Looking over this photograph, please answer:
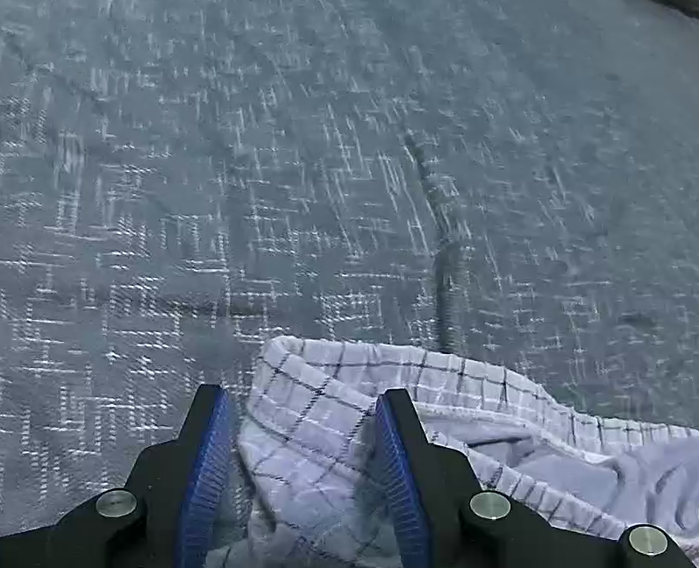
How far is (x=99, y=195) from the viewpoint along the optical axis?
17.5 cm

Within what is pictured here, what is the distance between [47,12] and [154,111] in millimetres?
97

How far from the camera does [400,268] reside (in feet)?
0.695

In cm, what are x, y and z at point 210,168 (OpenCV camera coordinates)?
(-5.4, -4.5, 20.2)

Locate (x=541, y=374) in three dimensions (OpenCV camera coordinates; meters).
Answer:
(0.080, 0.038, 0.212)

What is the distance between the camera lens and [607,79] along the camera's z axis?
0.451 m

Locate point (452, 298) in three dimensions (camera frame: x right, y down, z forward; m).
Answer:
(0.042, 0.006, 0.214)

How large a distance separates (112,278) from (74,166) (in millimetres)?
50

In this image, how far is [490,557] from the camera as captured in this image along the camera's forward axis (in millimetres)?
73

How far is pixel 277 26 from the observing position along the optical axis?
0.282m

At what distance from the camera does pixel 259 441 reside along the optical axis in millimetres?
138

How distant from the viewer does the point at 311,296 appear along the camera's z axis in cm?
18.9

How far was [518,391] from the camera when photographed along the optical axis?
0.588 feet

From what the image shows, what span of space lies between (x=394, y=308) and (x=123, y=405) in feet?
0.336

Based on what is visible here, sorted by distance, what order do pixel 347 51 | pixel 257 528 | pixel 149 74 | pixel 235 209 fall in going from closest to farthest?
pixel 257 528 → pixel 235 209 → pixel 149 74 → pixel 347 51

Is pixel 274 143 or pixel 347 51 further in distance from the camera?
pixel 347 51

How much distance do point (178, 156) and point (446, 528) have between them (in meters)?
0.170

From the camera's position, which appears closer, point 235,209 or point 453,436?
point 453,436

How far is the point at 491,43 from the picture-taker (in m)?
0.386

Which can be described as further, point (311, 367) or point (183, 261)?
point (183, 261)

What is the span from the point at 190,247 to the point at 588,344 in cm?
18.0

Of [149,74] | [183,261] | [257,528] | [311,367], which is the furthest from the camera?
[149,74]

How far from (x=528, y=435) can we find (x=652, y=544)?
101 mm
